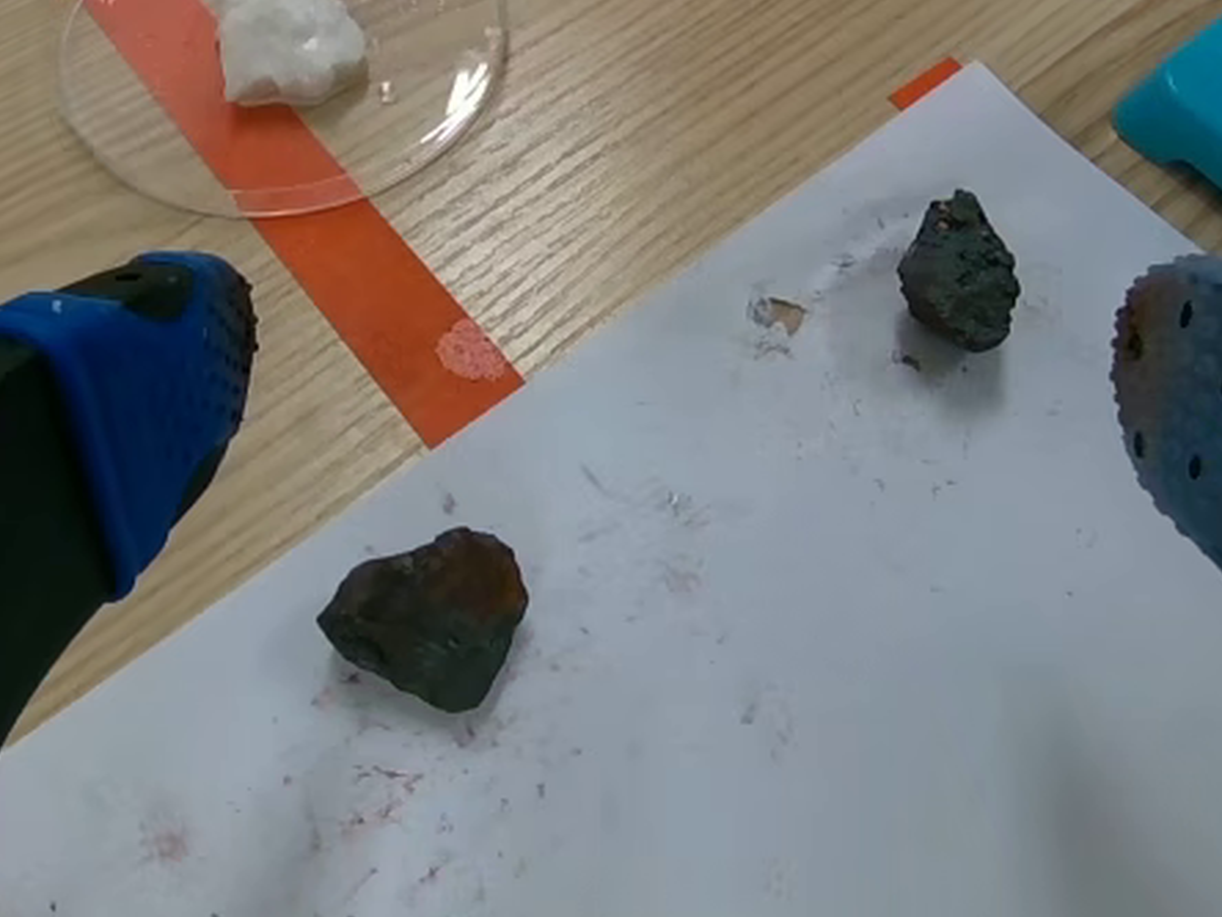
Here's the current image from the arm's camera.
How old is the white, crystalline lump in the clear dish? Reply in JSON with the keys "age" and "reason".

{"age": null, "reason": "The age of the lump can't be told from a photo."}

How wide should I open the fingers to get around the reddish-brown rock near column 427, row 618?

2.4 cm

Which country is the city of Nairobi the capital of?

Nairobi is the capital of Kenya.

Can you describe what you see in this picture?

Two dark rocks lie on a smudged white sheet on a wood-grain table, with a white lump in a clear dish on an orange strip nearby, a turquoise object at the upper right, and my gripper's blue-tipped fingers at the sides.

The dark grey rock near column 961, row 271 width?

1.8 cm

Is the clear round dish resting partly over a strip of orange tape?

Yes, the clear dish sits partly over an orange strip.

